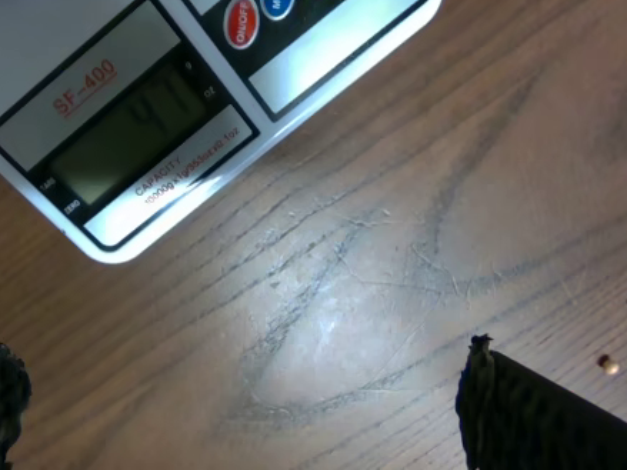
- What's the fingertip-to-target distance if the target is the display?
1: 8.8cm 2: 19.3cm 3: 42.3cm 4: 92.7cm
- 1
- What's the fingertip-to-target distance if the target is the scale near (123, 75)?
1: 2.6cm 2: 5.0cm 3: 1.4cm 4: 9.7cm
- 4
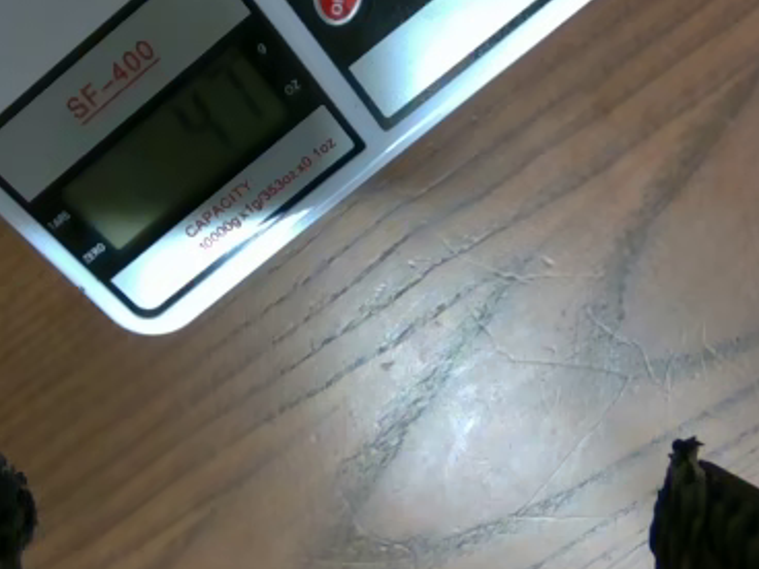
- What's the fingertip-to-target distance if the target is the display?
1: 70.4cm 2: 17.6cm 3: 8.8cm 4: 35.2cm
- 3
- What's the fingertip-to-target distance if the target is the scale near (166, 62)?
1: 34.3cm 2: 18.3cm 3: 9.7cm
- 3
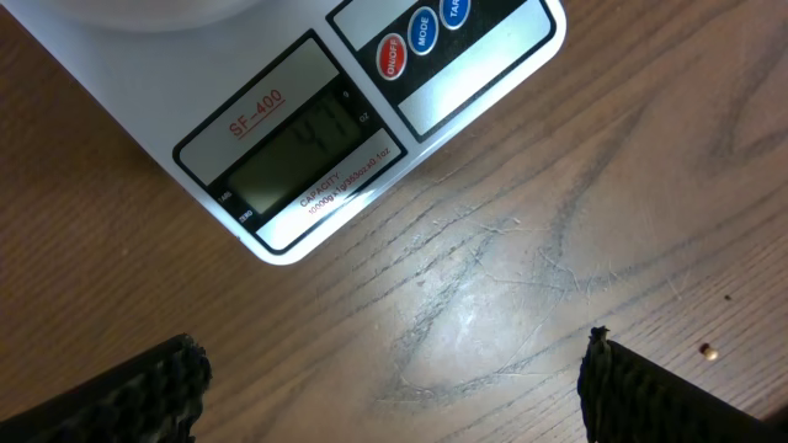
- What's the fingertip-to-target distance if the target is the scale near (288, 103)?
1: 4.3cm 2: 6.5cm 3: 2.9cm 4: 9.7cm
- 4
- What's the fingertip-to-target distance if the target is the display?
1: 15.7cm 2: 8.8cm
- 2
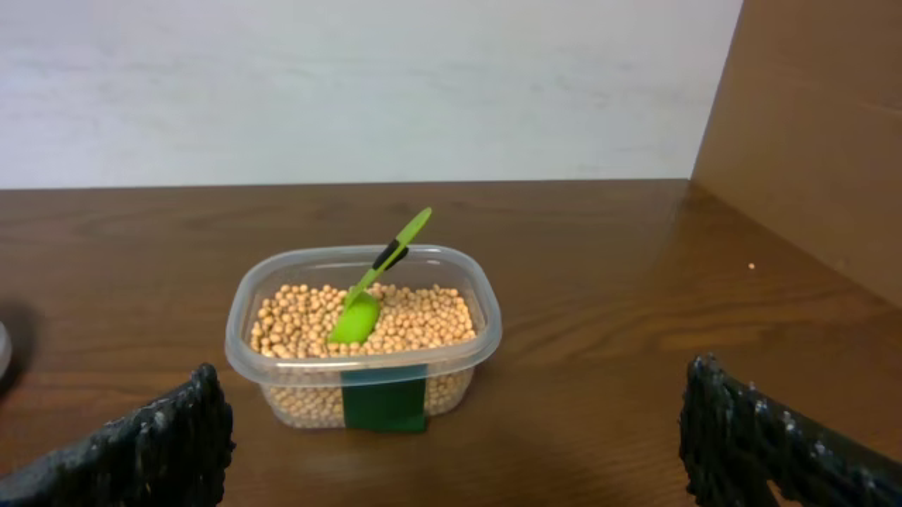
- What's the fingertip-to-target distance if the target is the scoop?
1: 43.2cm 2: 21.1cm
- 2
